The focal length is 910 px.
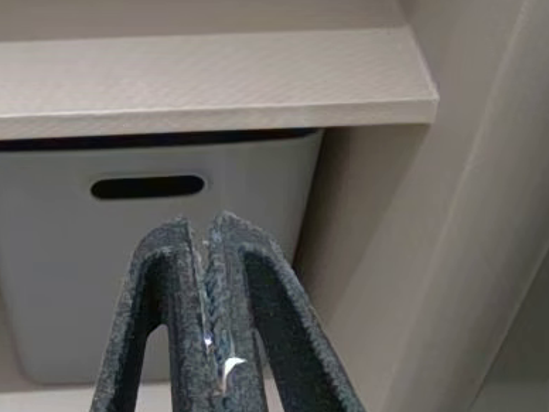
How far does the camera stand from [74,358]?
29.67 inches

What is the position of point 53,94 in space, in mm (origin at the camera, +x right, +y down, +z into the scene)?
(-114, -57, 459)

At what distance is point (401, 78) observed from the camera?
487 mm

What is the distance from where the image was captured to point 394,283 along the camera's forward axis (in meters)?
0.554

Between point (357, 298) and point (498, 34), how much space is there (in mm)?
261

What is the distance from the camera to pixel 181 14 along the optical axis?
514mm

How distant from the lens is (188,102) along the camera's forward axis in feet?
1.517

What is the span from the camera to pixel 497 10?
40.6 centimetres

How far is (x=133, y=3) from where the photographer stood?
0.519 meters

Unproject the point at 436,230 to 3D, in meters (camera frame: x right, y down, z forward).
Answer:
(0.081, 0.014, 0.485)

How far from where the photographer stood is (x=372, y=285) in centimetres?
59.2

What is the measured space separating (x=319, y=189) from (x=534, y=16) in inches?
13.16

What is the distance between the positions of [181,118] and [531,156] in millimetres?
165

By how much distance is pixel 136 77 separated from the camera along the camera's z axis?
0.473 metres

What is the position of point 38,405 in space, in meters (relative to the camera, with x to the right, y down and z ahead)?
(-0.207, 0.176, 0.766)
